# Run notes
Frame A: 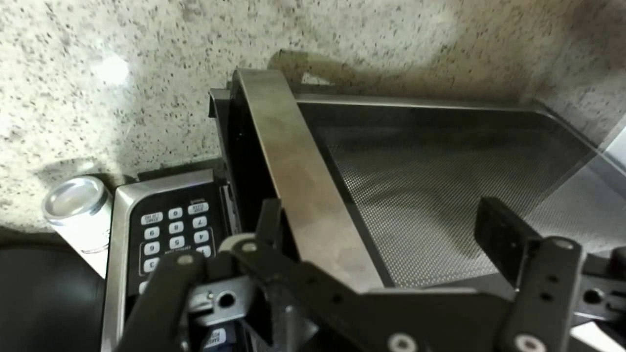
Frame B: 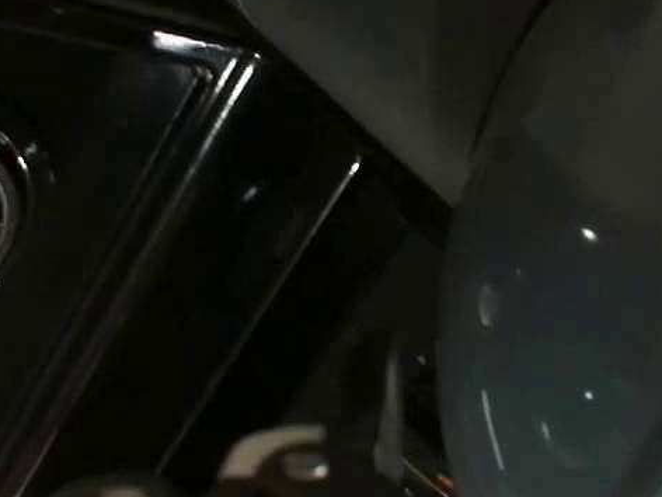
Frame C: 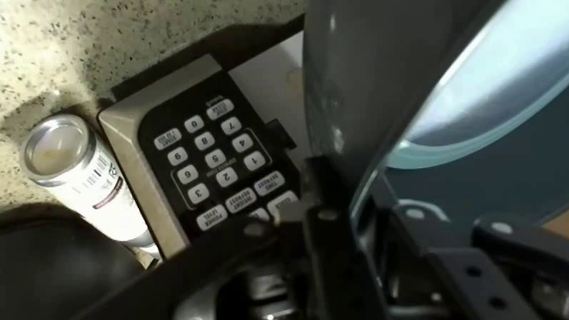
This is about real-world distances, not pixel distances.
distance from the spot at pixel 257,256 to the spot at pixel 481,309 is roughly 1.9 in
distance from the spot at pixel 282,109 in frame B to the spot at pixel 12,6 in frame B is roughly 6.3 in
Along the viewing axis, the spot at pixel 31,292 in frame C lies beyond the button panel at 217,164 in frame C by 2.2 in.
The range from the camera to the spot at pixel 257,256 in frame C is 4.7 in.
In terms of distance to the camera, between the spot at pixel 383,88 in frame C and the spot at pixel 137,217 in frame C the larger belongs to the spot at pixel 137,217 in frame C.
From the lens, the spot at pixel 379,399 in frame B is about 5.2 in away.
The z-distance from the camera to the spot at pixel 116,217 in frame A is 12.1 in.
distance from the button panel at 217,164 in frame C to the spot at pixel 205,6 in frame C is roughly 4.6 in
